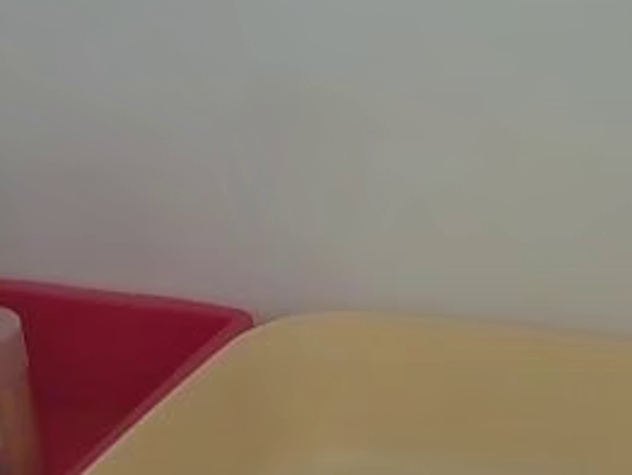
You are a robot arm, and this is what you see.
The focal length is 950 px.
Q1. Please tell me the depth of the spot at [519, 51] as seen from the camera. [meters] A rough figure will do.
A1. 0.38

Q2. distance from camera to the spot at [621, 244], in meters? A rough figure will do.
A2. 0.39

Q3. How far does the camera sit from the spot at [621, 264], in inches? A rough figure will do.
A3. 15

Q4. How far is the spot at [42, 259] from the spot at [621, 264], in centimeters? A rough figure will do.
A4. 29

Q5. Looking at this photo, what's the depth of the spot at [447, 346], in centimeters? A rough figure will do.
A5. 41

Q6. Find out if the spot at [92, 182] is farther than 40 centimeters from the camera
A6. yes

